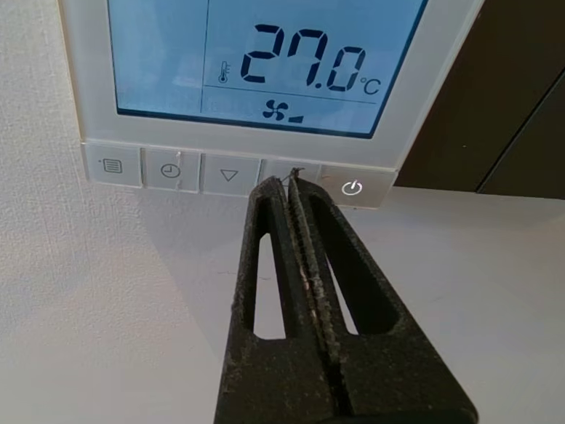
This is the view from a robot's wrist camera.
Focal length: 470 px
The segment joining the light-blue screen at (262, 45) and the surface at (163, 124) has a length of 33 millimetres.
The light-blue screen at (262, 45) is at a depth of 108 millimetres.
Of the surface at (176, 354) and the surface at (205, 37), the one with the larger depth is the surface at (176, 354).
